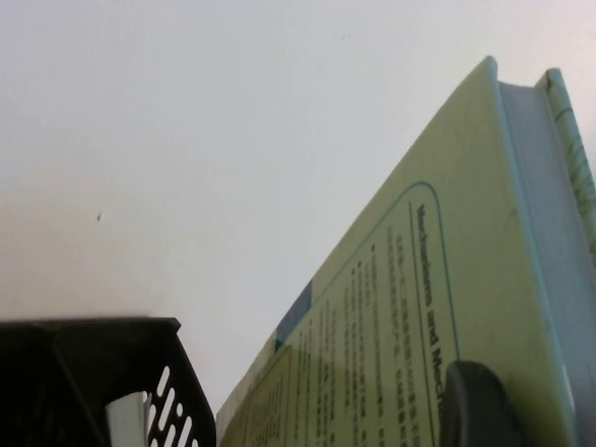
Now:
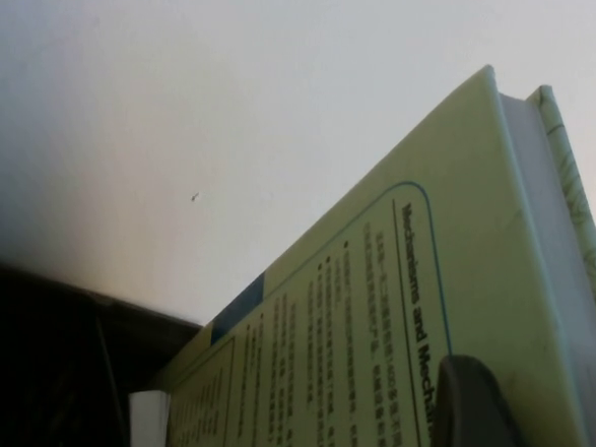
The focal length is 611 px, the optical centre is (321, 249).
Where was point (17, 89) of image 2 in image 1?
out of view
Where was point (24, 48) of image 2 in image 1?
out of view
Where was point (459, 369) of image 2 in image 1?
on the gripper
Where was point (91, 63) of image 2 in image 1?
out of view
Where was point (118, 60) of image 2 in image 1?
out of view
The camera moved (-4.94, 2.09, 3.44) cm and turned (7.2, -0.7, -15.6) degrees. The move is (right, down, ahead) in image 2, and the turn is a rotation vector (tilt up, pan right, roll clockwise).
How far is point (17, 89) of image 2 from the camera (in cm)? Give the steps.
Match in image 1: out of view, so can't triangulate
Depth by eye: about 25.0 cm
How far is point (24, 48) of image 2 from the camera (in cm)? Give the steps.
Match in image 1: out of view, so can't triangulate
Depth by eye: about 24.1 cm
